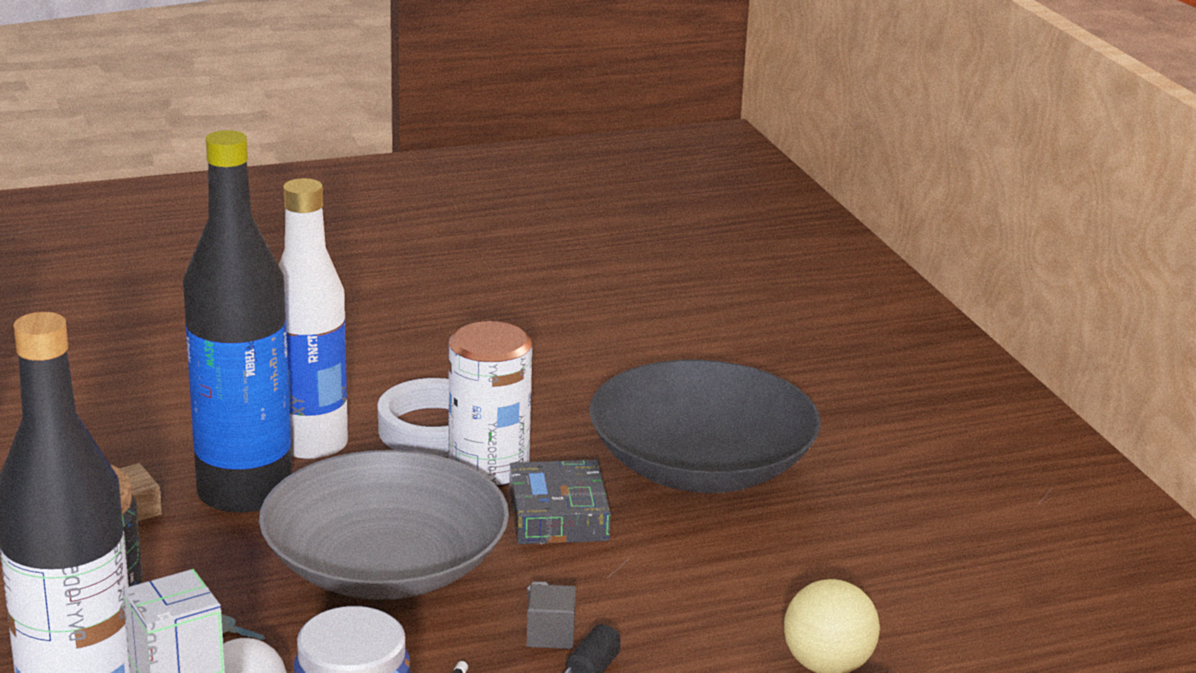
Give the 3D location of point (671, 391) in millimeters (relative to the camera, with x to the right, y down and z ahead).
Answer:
(64, 47, 1716)

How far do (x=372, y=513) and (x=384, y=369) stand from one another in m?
0.255

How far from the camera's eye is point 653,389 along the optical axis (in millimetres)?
1711

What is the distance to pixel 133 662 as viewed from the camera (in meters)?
1.142

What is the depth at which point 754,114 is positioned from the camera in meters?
2.352

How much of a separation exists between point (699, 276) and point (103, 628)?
869 millimetres

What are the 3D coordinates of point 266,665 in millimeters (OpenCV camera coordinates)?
(-219, 217, 1314)

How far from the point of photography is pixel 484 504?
5.032 ft

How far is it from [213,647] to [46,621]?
0.171 meters

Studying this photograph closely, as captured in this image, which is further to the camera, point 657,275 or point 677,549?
point 657,275

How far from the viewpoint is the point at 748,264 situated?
2.015m

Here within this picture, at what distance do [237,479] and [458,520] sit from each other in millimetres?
177

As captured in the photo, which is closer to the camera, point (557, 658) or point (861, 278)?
point (557, 658)

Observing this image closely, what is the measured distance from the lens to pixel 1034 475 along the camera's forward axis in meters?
1.664

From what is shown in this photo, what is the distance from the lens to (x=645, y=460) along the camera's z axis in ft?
5.146

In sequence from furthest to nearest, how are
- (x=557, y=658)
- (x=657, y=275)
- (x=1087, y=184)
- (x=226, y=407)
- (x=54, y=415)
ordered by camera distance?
(x=657, y=275) → (x=1087, y=184) → (x=226, y=407) → (x=557, y=658) → (x=54, y=415)

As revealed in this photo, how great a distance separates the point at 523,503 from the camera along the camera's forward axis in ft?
5.071
